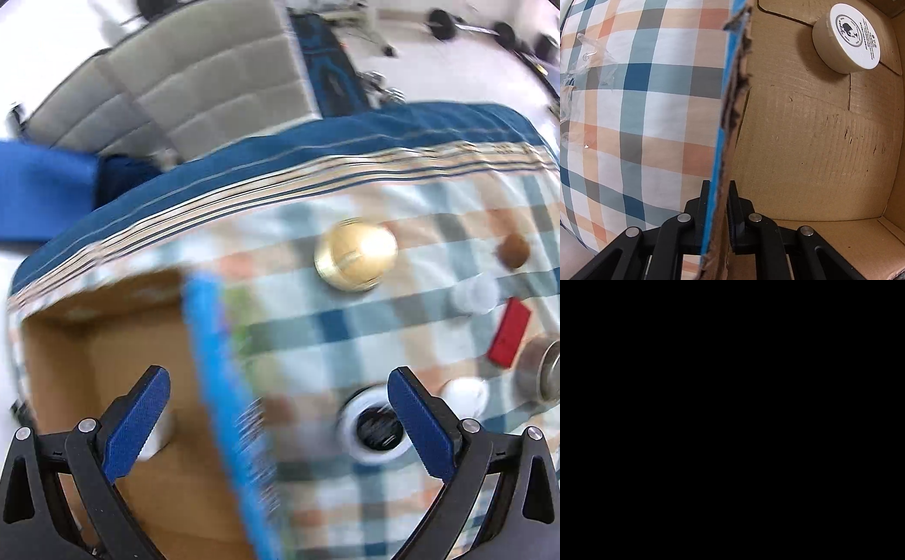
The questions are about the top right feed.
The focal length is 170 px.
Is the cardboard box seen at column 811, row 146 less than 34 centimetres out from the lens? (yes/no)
yes

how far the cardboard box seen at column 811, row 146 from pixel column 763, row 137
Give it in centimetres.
4.9

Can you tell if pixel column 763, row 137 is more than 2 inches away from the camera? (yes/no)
yes

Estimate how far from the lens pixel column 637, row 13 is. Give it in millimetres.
139

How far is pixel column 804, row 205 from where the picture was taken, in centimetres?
15.3

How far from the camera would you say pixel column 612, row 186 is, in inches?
6.4

